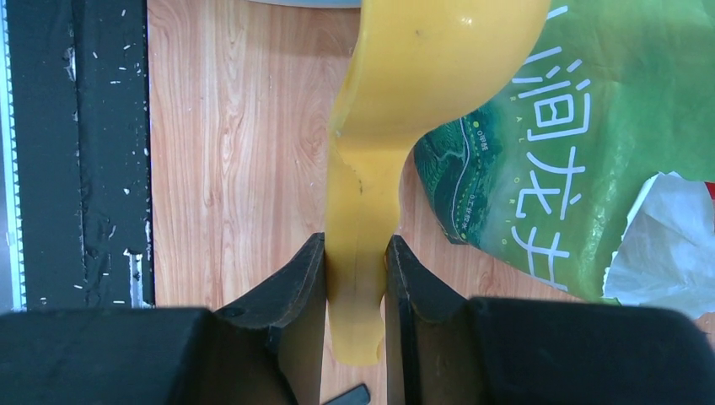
The distance from the camera to the spot at pixel <325, 56> is 37 cm.
The spot at pixel <663, 222> sits 18 cm from the camera.
As far as I can tell, the spot at pixel <384, 36> is 6 cm from the camera.
The spot at pixel <363, 251> and the spot at pixel <663, 222> sit about 17 cm from each other.
Relative to the camera, the spot at pixel <611, 32> sits at a depth of 17 cm.
Along the camera's viewing axis, the spot at pixel <310, 188> is 38 cm out.
